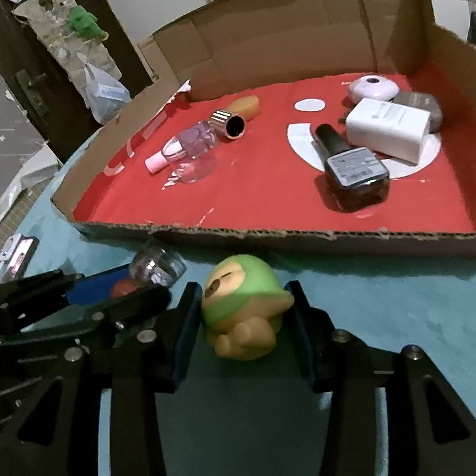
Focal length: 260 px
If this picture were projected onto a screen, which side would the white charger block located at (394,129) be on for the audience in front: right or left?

right

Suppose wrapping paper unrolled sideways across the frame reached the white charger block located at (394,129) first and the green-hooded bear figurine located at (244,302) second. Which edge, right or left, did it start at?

right

